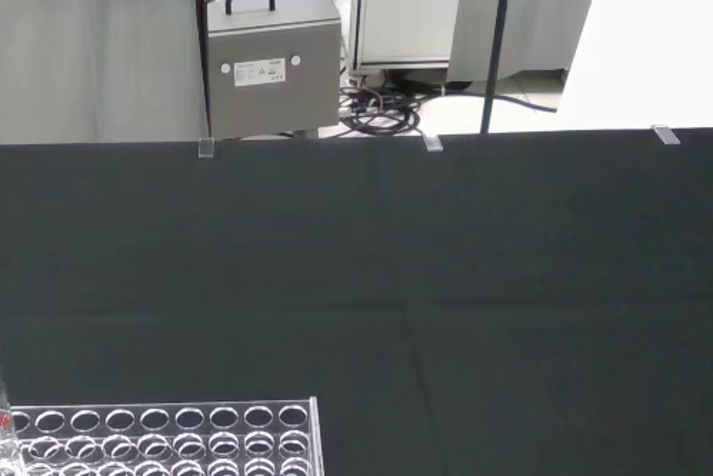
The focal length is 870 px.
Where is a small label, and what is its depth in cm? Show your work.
Location: (270, 70)
Opposite edges: (235, 75), (285, 69)
Span in the image = √((285 − 235)² + (75 − 69)²) = 50 px
Actual span ≈ 12.2 cm
Depth = focal length × actual span / span in the image = 870 × 12.2 / 50 = 212.3 cm
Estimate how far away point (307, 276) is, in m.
0.84
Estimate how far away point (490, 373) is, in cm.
73.5
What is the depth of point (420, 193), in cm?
95.9
